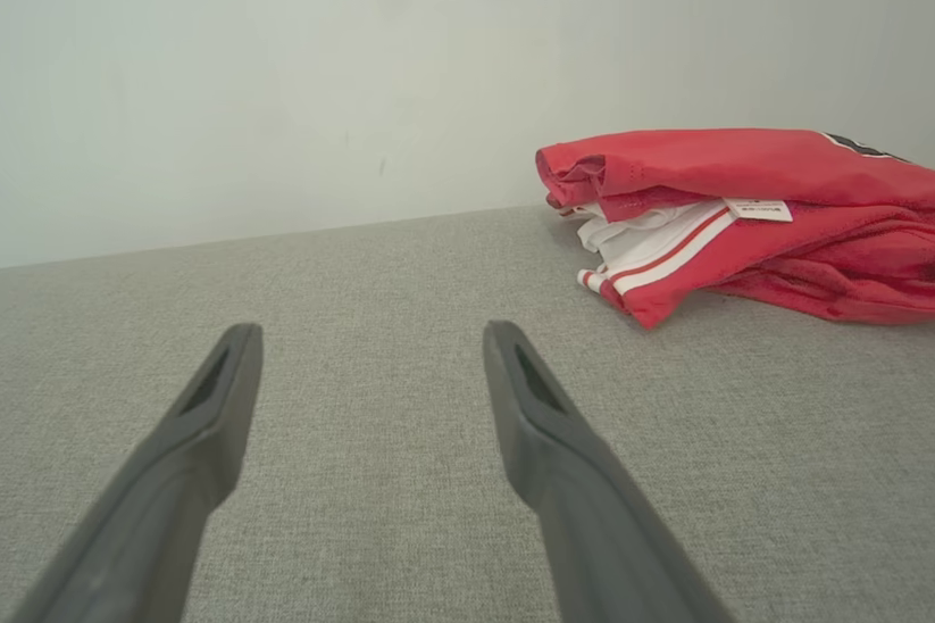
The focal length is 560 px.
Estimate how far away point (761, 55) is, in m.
0.500
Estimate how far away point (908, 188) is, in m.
0.251
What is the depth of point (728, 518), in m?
0.183
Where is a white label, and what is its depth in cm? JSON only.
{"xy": [752, 208], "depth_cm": 26.0}
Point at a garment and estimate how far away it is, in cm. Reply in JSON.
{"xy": [869, 256], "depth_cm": 24.6}
